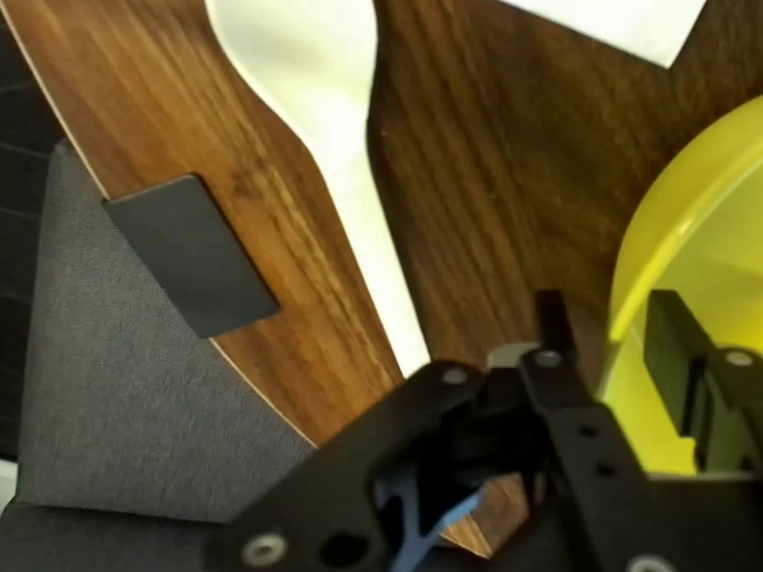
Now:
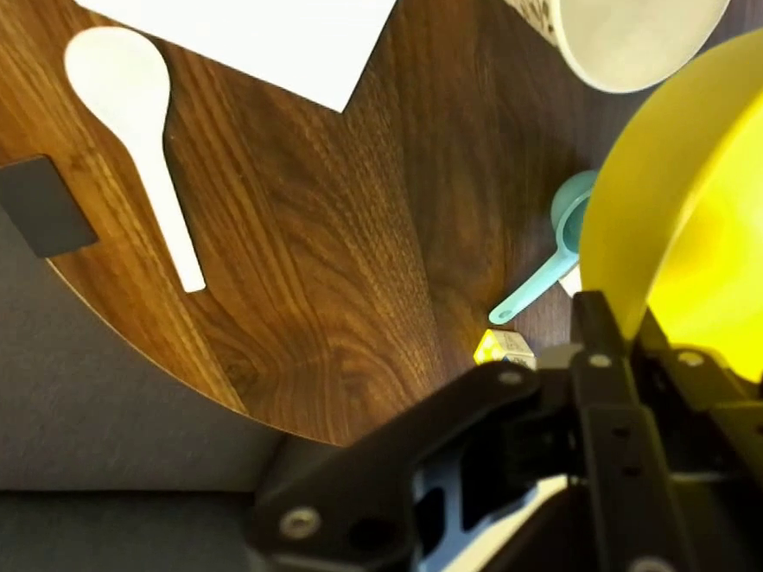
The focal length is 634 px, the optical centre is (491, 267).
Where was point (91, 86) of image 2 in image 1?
[249, 43]
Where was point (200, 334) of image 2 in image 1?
hidden
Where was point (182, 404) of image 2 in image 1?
hidden
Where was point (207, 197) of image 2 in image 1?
[440, 234]
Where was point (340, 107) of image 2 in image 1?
[666, 59]
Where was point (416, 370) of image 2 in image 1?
hidden
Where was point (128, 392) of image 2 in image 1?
hidden
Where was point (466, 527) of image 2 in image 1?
on the gripper
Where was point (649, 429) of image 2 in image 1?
on the gripper
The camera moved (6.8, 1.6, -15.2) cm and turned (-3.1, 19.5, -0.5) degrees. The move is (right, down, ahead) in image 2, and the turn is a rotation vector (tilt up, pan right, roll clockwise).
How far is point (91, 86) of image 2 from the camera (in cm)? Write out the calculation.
Match in image 1: (249, 43)
Lens distortion: small
With the camera's turn undone = (249, 43) rotated by (3.1, -19.5, 0.5) degrees = (-56, -57)
Shift in x = -56 − 91 = -147 px
Pixels from centre = -56 − 491 = -547 px
Depth = (focal length × move right − pixels from centre × move ahead) ÷ shift = (634 × 6.8 − (-547) × (-15.2)) ÷ (-147) = (4311.2 − 8314.4) ÷ (-147) = -4003.2 ÷ (-147) = 27.2 cm
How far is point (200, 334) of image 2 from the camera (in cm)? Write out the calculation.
Match in image 1: hidden, so can't triangulate
Depth by eye ≈ 37.8 cm
